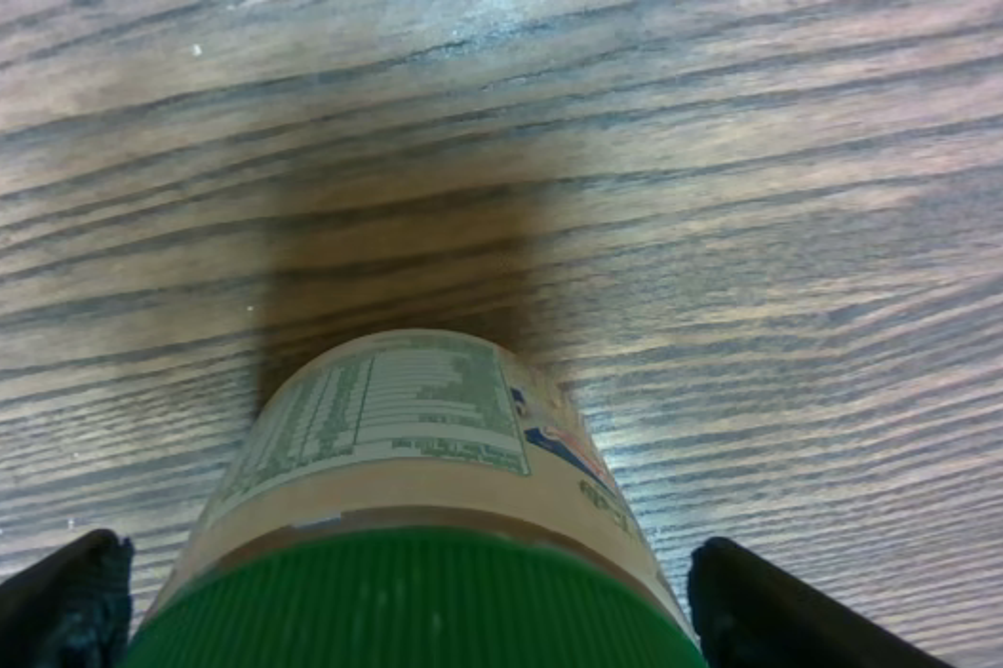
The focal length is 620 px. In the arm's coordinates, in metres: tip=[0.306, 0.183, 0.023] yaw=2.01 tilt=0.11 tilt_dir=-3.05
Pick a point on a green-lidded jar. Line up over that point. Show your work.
Green-lidded jar: at (417, 550)
Going straight down, the gripper lands at: (421, 462)
Error right in the image ≈ -0.002 m
Error up in the image ≈ 0.026 m, after correcting for the viewing angle (in raw pixels, the point is below the landing spot)
Image right, in the arm's axes = (cos(yaw), sin(yaw)) = (cos(2.01), sin(2.01)) = (-0.425, 0.905)
Image up, in the arm's axes = (-sin(yaw), cos(yaw)) = (-0.905, -0.425)
Move = error right * image right + error up * image up = -0.002 * (-0.425, 0.905) + 0.026 * (-0.905, -0.425) = (-0.023, -0.013) m
New position = tip + move = (0.306, 0.183) + (-0.023, -0.013) = (0.283, 0.170) m
Distance to move = sqrt((-0.023)^2 + (-0.013)^2) = 0.026 m
Lined up before the move (within 0.02 m)? 0.026 >= 0.02, so no
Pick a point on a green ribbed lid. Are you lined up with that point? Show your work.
Green ribbed lid: at (400, 606)
Going straight down, the gripper lands at: (421, 462)
Error right in the image ≈ -0.004 m
Error up in the image ≈ 0.025 m, after correcting for the viewing angle (in raw pixels, the point is below the landing spot)
Image right, in the arm's axes = (cos(yaw), sin(yaw)) = (cos(2.01), sin(2.01)) = (-0.425, 0.905)
Image up, in the arm's axes = (-sin(yaw), cos(yaw)) = (-0.905, -0.425)
Move = error right * image right + error up * image up = -0.004 * (-0.425, 0.905) + 0.025 * (-0.905, -0.425) = (-0.021, -0.014) m
New position = tip + move = (0.306, 0.183) + (-0.021, -0.014) = (0.285, 0.169) m
Distance to move = sqrt((-0.021)^2 + (-0.014)^2) = 0.025 m
Lined up (within 0.02 m)? 0.025 >= 0.02, so no
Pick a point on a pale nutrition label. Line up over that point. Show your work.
Pale nutrition label: at (408, 398)
Going straight down, the gripper lands at: (421, 462)
Error right in the image ≈ -0.003 m
Error up in the image ≈ 0.029 m
Image right, in the arm's axes = (cos(yaw), sin(yaw)) = (cos(2.01), sin(2.01)) = (-0.425, 0.905)
Image up, in the arm's axes = (-sin(yaw), cos(yaw)) = (-0.905, -0.425)
Move = error right * image right + error up * image up = -0.003 * (-0.425, 0.905) + 0.029 * (-0.905, -0.425) = (-0.025, -0.015) m
New position = tip + move = (0.306, 0.183) + (-0.025, -0.015) = (0.281, 0.168) m
Distance to move = sqrt((-0.025)^2 + (-0.015)^2) = 0.029 m
Lined up before the move (within 0.02 m)? 0.029 >= 0.02, so no
